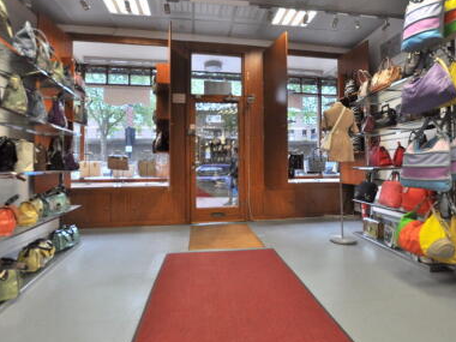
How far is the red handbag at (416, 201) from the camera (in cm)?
221.0
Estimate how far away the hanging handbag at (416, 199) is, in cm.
221.0
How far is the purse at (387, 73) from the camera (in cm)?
263.2
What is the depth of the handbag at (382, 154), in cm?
275.3
